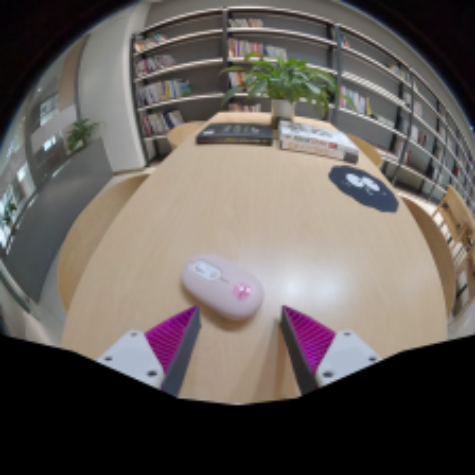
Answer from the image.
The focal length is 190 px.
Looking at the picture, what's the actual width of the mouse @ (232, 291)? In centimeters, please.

Probably around 5.4 cm.

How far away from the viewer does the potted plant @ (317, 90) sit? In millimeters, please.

419 mm.

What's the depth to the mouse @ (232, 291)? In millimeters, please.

Its depth is about 185 mm.

